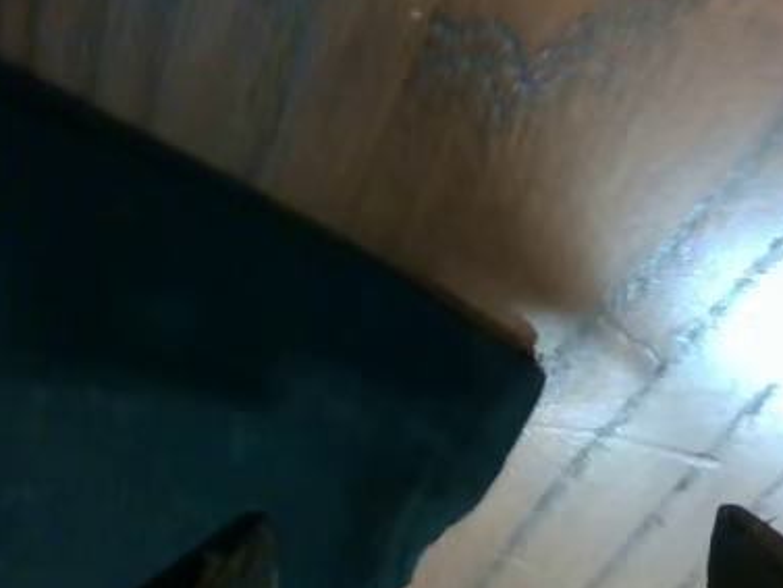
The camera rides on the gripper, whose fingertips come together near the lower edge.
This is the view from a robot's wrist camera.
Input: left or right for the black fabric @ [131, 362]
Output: left
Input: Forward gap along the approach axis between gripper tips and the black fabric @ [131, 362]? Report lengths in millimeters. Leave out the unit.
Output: 23
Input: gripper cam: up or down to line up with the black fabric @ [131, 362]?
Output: up
